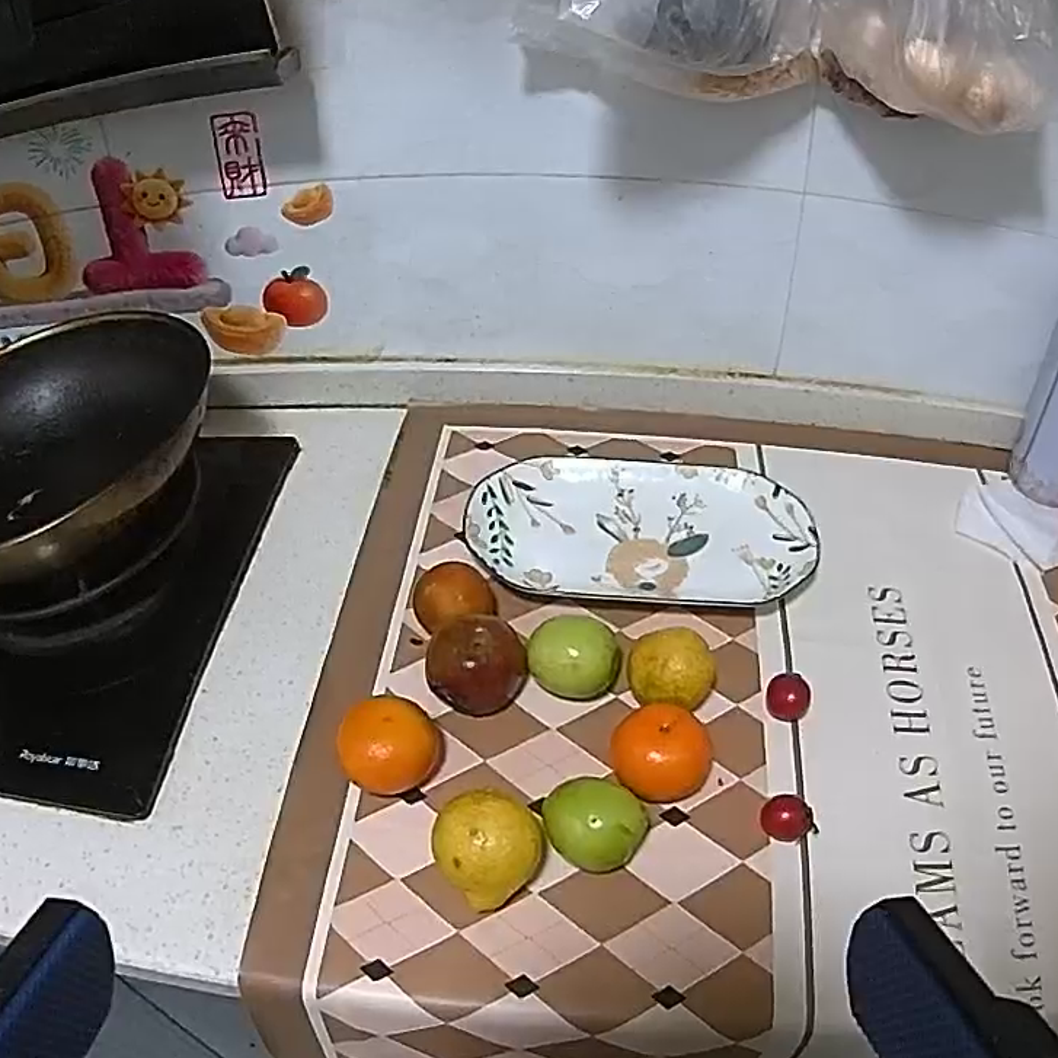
1. Along whichever side is longest, how long is the plate @ x=556, y=524? [centimeters]
28.0 cm
2. Report the depth value at the plate @ x=556, y=524. [centimeters]
70.9 cm
3. Width of the brownish fruit @ x=475, y=661 please. [centimeters]
6.6 cm
4. How far do you reckon the pan @ x=63, y=431 is from the plate @ x=556, y=524? [centimeters]
44.4 cm
5. What depth does the camera see the pan @ x=63, y=431 at? [centimeters]
72.3 cm
